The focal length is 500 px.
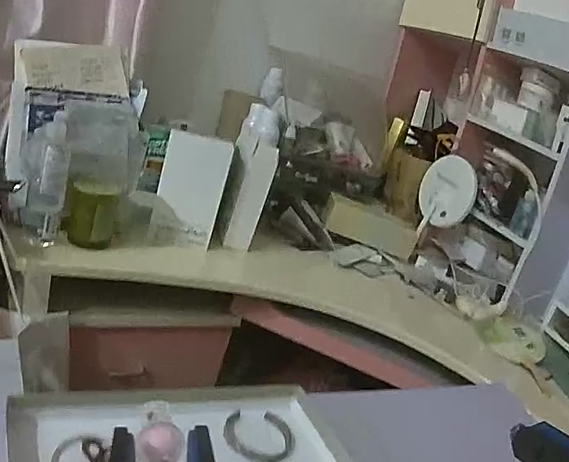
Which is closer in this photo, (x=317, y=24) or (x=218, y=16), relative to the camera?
(x=218, y=16)

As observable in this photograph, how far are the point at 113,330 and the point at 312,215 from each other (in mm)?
510

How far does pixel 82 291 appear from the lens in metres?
0.760

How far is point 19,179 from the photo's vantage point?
0.682 meters

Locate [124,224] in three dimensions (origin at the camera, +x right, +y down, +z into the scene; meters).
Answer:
(-0.260, -0.015, 0.795)

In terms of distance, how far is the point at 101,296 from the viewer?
30.51 inches

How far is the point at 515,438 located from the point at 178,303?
26.82 inches

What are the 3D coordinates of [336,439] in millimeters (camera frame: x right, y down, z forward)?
(58, 200, 464)

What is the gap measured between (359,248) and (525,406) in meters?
0.508

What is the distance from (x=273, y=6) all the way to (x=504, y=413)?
958 mm

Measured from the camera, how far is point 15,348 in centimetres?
57.0

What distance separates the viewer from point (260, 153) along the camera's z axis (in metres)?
0.863

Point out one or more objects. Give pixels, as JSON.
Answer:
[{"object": "silver open bangle", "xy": [258, 436]}]

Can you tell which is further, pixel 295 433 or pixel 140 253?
pixel 140 253

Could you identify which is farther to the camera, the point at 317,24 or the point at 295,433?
the point at 317,24

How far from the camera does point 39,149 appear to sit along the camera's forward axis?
0.655 meters

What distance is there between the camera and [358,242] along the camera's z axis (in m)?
1.119

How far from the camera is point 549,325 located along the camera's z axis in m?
0.956
